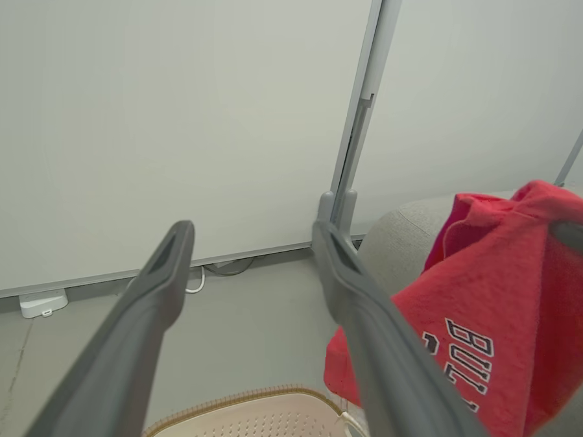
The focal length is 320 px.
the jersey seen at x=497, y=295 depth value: 17.2 cm
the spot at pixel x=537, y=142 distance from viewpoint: 116.5 cm
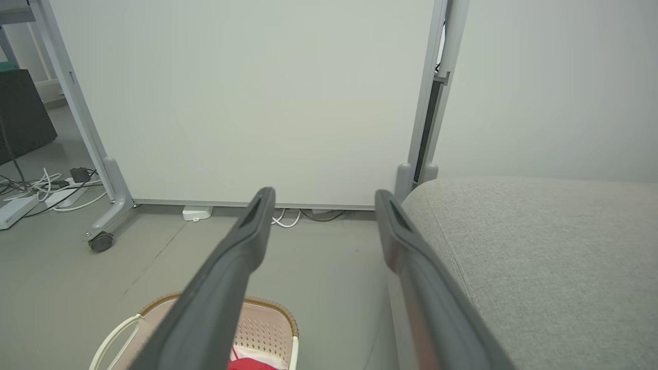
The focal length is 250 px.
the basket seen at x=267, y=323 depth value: 46.0 cm
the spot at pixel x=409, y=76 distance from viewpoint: 63.0 cm
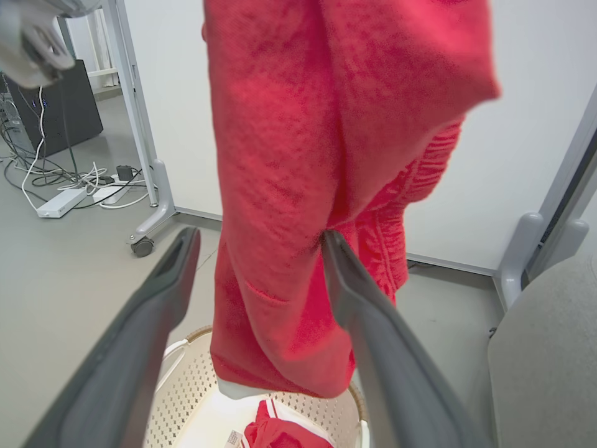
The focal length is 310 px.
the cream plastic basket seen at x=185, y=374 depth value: 46.9 cm
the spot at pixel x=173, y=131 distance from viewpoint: 80.7 cm
